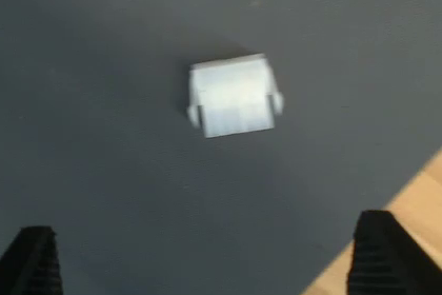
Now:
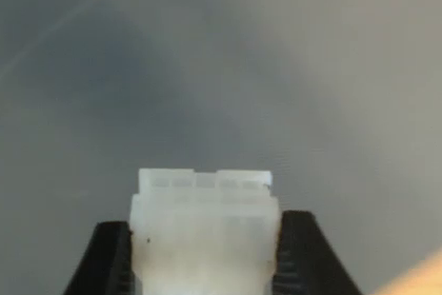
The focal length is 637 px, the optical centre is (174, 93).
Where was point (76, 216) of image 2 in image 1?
[189, 99]
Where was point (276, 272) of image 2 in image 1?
on the gripper
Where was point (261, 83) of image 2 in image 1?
out of view
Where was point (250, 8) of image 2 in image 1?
out of view
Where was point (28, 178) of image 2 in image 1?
[154, 71]
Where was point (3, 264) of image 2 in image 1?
[139, 145]
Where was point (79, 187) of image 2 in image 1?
[190, 74]
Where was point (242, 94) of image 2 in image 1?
out of view
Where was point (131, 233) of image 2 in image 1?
on the gripper
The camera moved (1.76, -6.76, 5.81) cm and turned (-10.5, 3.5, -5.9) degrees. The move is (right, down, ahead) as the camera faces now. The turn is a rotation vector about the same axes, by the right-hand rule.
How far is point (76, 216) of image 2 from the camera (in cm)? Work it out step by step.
Same point in image 1: (189, 99)
Lens distortion: small
With the camera's turn undone = (189, 99) rotated by (10.5, -3.5, 5.9) degrees = (155, -19)
Parallax in y = -19 - 216 = -235 px
Pixels from centre = -19 - 93 = -112 px
Depth = (focal length · move down - pixels from centre · move ahead) / parallax = (637 · (-6.76) - (-112) · 5.81) / (-235) = (-4306.12 - (-650.72)) / (-235) = -3655.4 / (-235) = 15.6 cm
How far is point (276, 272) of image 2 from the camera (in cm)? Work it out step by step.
Same point in image 1: it moves with the camera, so can't triangulate
Estimated depth ≈ 10.6 cm
